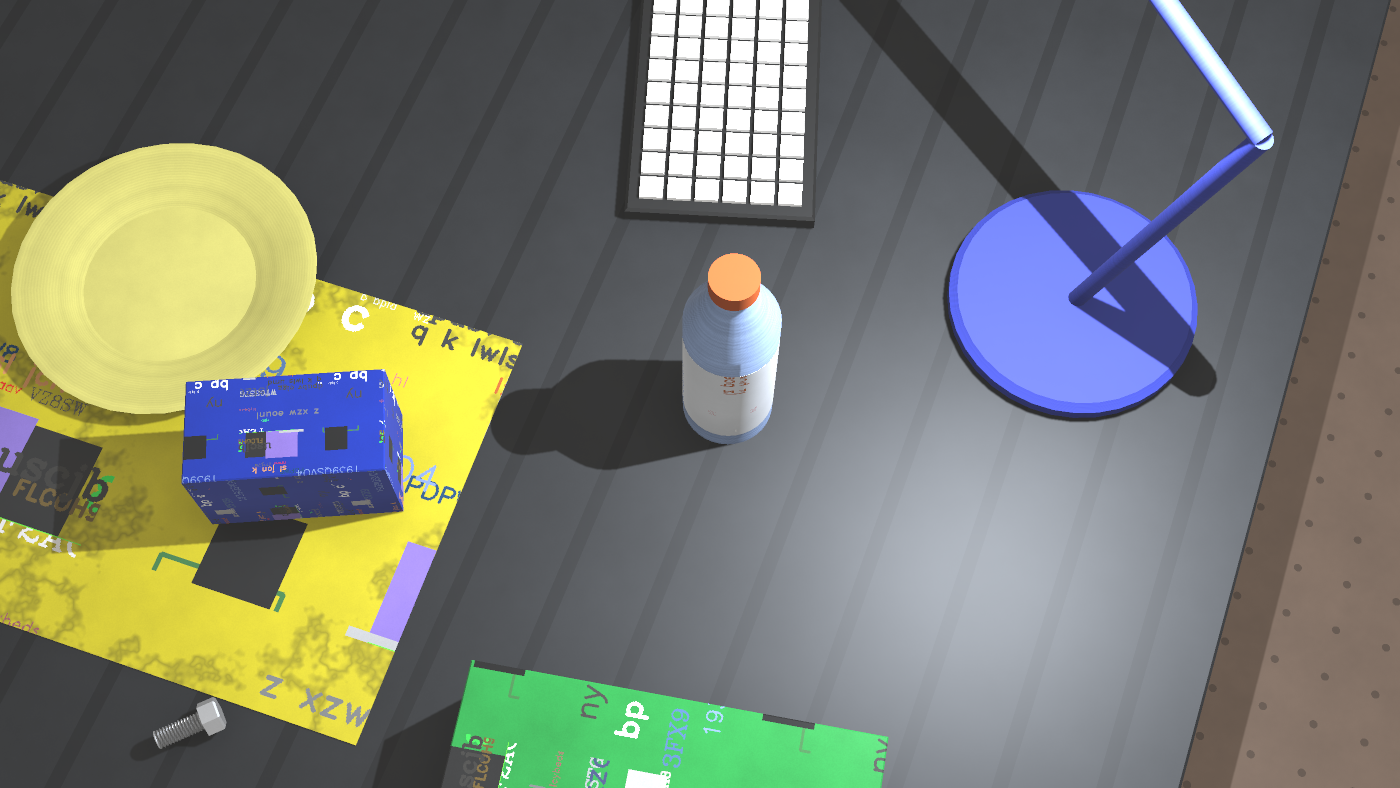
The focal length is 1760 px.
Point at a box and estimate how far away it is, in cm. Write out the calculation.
Location: (293, 446)
Edge pixels: (183, 454), (402, 439)
Apparent span = √((402 - 183)² + (454 - 439)²) = 220 px
Actual span ≈ 13.1 cm
Depth = focal length × actual span / apparent span = 1760 × 13.1 / 220 = 104.8 cm
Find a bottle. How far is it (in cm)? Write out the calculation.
Location: (730, 352)
Edge pixels: (682, 348), (778, 348)
Apparent span = 778 - 682 = 96 px
Actual span ≈ 5.7 cm
Depth = focal length × actual span / apparent span = 1760 × 5.7 / 96 = 104.5 cm
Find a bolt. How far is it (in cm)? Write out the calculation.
Location: (193, 724)
Edge pixels: (155, 741), (222, 711)
Apparent span = √((222 - 155)² + (741 - 711)²) = 73 px
Actual span ≈ 4.4 cm
Depth = focal length × actual span / apparent span = 1760 × 4.4 / 73 = 106.1 cm
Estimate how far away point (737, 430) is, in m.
1.12
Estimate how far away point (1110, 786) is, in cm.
106.1
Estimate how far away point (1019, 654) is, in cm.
109.2
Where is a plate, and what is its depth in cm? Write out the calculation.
Location: (163, 276)
Edge pixels: (22, 341), (303, 211)
Apparent span = √((303 - 22)² + (341 - 211)²) = 310 px
Actual span ≈ 20.1 cm
Depth = focal length × actual span / apparent span = 1760 × 20.1 / 310 = 114.1 cm
